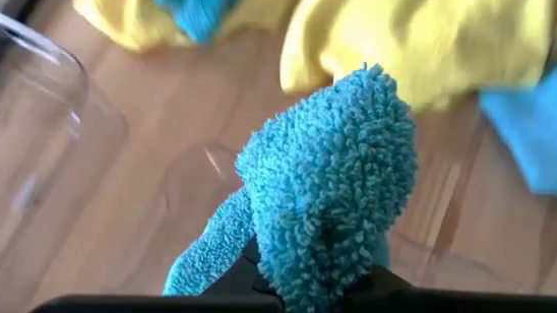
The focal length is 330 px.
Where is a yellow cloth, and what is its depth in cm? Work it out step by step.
Location: (455, 40)
Opposite edges: (283, 49), (548, 49)
Apparent size = 548 - 283 = 265 px
Physical size ~ 24.2 cm
Distance = focal length * physical size / apparent size = 330 * 24.2 / 265 = 30.1 cm
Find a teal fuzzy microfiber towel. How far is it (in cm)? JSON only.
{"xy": [326, 163], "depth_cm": 7.1}
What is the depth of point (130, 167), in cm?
33.8
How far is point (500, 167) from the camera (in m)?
0.339
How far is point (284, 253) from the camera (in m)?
0.066
